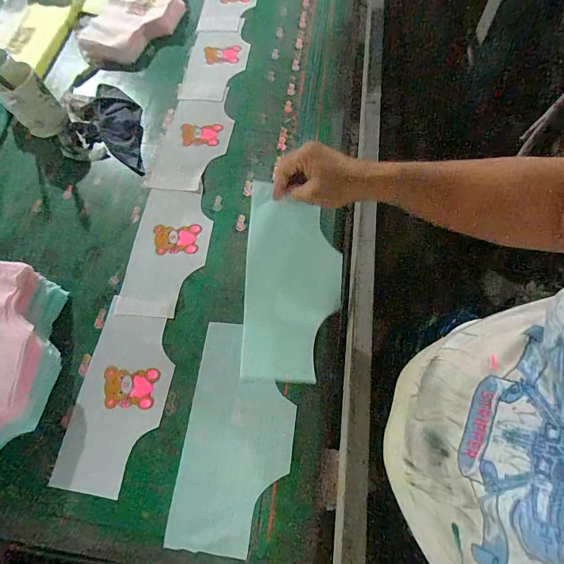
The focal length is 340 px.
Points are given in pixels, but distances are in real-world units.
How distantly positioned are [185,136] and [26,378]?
52.3cm

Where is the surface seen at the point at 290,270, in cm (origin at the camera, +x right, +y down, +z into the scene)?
(1.4, -1.8, 55.6)

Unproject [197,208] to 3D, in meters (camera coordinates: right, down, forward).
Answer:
(-0.158, -0.138, 0.642)

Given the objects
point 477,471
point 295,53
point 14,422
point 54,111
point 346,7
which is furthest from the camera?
point 346,7

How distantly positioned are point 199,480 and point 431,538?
305 millimetres

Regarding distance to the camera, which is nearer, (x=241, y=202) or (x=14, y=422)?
(x=14, y=422)

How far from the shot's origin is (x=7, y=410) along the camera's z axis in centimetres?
46.8

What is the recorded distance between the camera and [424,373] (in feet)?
1.181

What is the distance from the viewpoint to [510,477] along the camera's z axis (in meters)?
0.238

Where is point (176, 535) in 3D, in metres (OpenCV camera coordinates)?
(-0.136, 0.329, 0.445)

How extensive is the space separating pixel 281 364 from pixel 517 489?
339 mm

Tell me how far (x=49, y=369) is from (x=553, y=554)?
1.962 ft

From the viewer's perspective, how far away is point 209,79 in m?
0.774

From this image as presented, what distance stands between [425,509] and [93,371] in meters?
0.486

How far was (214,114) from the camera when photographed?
0.729m

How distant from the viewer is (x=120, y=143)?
0.712 m

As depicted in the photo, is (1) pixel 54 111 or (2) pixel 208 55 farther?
(2) pixel 208 55

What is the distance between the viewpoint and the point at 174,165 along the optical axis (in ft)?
2.274

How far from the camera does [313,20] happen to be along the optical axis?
2.883 ft

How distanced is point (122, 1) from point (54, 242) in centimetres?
66.9

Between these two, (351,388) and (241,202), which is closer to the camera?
(351,388)

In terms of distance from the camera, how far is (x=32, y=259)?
2.055 ft

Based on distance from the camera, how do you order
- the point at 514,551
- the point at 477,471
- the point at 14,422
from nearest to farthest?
1. the point at 514,551
2. the point at 477,471
3. the point at 14,422
